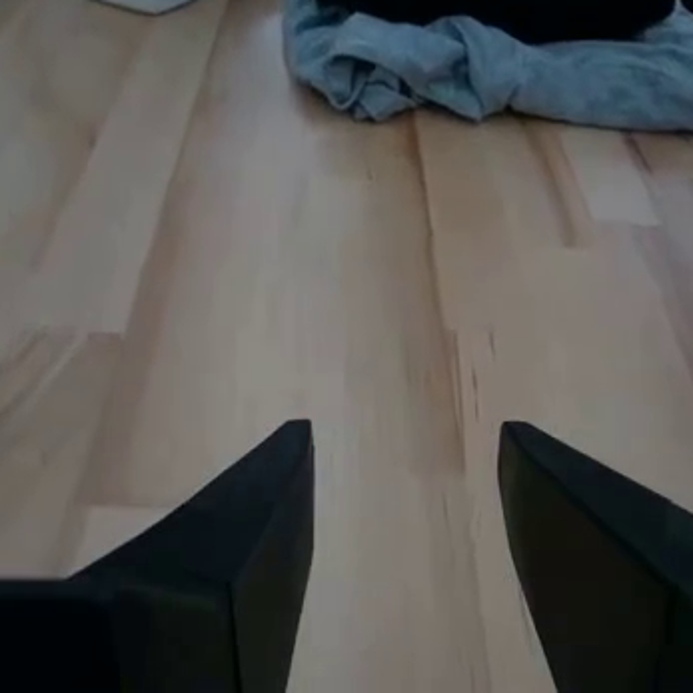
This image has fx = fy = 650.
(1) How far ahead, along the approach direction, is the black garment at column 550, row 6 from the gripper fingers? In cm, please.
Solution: 39.1
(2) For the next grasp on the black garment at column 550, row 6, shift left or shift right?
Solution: right
